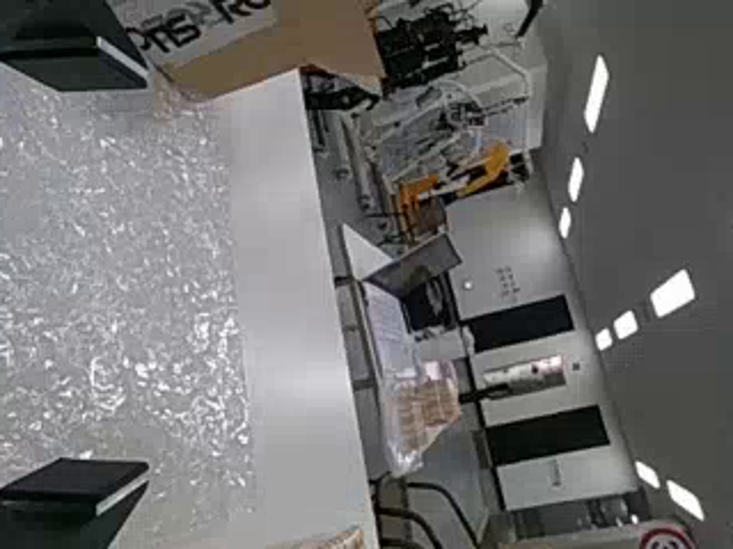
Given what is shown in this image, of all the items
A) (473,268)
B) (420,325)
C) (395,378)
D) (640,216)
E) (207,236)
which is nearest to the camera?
(207,236)

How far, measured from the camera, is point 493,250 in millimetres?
9296

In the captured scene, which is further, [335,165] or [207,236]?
[335,165]

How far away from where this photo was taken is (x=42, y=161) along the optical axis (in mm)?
231

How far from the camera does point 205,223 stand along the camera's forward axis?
0.347 metres

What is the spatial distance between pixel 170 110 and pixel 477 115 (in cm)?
419.4

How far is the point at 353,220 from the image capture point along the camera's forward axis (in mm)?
4329

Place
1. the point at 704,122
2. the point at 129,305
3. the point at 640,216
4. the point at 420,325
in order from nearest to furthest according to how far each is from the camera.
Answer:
the point at 129,305
the point at 420,325
the point at 704,122
the point at 640,216

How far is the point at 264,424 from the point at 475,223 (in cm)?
933.6

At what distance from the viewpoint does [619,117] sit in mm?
5113

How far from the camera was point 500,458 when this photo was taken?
9.576 meters

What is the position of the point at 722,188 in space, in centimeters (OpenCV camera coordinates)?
(254.6, -61.5, 340.6)

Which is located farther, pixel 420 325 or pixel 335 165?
pixel 335 165

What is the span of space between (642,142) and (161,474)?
5.415 meters

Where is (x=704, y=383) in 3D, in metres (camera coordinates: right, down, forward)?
(3.316, 1.070, 4.696)

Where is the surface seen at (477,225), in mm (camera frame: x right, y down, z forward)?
(2120, -939, 9382)

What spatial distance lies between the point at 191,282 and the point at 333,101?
11.038ft

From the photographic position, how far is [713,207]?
3.602 meters

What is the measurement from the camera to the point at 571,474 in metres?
9.163

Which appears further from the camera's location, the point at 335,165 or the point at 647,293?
the point at 647,293

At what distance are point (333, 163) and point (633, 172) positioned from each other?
3.294 metres

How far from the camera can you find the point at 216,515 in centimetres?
27.5

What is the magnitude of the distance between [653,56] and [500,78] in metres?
2.774
